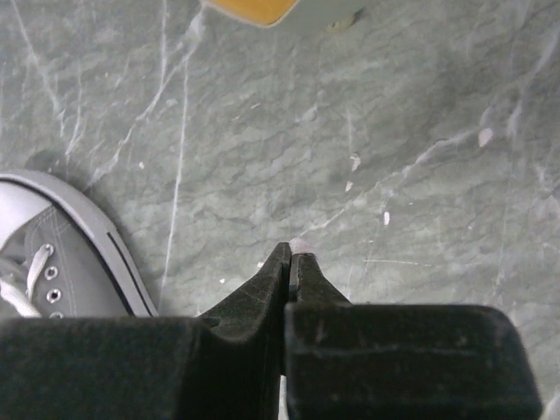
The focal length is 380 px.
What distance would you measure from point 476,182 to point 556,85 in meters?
0.067

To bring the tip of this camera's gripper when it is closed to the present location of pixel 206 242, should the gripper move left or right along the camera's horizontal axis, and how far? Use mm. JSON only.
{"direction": "left", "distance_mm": 60}

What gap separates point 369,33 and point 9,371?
24.4 cm

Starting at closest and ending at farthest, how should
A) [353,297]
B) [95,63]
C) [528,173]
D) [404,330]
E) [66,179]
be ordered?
1. [404,330]
2. [528,173]
3. [353,297]
4. [95,63]
5. [66,179]

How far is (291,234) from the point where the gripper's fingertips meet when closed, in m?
0.113

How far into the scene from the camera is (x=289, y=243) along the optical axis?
0.264m

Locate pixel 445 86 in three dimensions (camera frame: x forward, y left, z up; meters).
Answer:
(0.217, -0.099, 0.074)

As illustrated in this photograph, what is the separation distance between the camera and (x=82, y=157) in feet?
1.045

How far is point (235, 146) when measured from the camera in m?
0.270

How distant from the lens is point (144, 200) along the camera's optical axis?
0.302 m

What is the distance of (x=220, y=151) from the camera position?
0.274m

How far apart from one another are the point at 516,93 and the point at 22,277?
1.156 ft

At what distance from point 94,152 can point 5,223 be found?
0.080 meters

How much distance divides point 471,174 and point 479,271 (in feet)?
0.195

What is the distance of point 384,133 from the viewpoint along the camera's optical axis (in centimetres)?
23.3

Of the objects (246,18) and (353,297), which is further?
(353,297)

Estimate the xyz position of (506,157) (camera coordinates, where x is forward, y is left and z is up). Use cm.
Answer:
(21.0, -13.2, 3.0)

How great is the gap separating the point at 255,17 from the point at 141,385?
0.145 metres

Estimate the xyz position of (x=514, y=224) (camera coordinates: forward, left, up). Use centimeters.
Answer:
(21.3, -13.8, -0.9)

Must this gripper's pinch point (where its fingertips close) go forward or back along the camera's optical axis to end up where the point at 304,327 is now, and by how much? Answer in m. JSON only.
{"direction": "back", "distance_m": 0.116}

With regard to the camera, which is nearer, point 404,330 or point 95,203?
point 404,330

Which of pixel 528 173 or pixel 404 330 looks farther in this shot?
pixel 528 173

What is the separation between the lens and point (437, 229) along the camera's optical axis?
0.228 m

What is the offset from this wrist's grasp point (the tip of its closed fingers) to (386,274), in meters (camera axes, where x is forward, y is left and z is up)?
(0.093, -0.063, -0.024)

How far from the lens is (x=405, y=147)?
230 millimetres

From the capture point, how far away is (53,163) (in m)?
0.330

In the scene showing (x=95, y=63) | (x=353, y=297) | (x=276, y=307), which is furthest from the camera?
(x=95, y=63)
